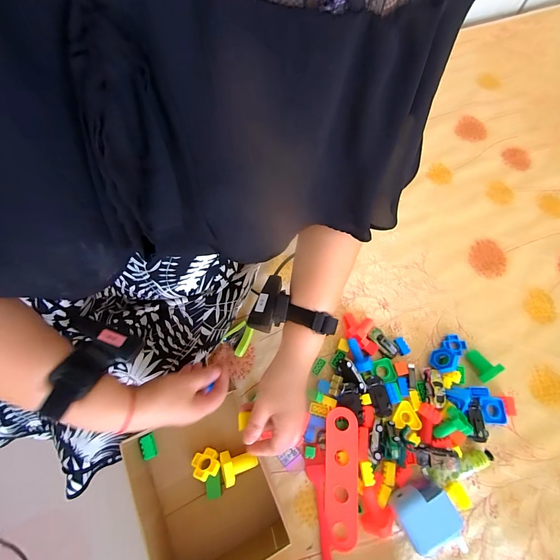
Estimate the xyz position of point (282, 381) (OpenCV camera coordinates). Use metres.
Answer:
(0.003, 0.124, 0.343)

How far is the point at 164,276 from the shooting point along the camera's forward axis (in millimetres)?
352

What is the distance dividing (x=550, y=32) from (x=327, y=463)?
133.0 cm

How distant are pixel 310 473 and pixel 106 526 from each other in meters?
0.893

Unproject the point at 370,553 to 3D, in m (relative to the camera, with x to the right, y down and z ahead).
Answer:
(0.137, 0.418, 0.422)

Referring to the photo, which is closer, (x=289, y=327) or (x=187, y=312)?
(x=289, y=327)

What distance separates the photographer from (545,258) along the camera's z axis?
62.2 cm

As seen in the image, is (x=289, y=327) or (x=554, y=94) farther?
(x=554, y=94)

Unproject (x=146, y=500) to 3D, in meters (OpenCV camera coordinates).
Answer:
(-0.190, 0.317, 0.405)

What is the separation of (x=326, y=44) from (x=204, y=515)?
556 millimetres

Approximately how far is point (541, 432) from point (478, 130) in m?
0.682

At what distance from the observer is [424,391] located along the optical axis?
48.9cm

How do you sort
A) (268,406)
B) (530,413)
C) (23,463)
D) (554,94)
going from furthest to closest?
(23,463) > (554,94) > (530,413) > (268,406)

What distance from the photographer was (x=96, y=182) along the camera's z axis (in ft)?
0.549

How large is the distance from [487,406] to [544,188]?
0.565 m

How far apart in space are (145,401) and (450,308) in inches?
21.80

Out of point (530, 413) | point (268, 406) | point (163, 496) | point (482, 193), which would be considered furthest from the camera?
point (482, 193)

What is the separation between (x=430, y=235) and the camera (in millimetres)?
611

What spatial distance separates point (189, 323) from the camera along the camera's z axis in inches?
16.48

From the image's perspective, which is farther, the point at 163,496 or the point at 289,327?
the point at 163,496

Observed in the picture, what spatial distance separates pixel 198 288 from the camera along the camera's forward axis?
39.9 cm

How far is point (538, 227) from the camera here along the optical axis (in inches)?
25.18

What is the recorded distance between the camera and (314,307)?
337 mm
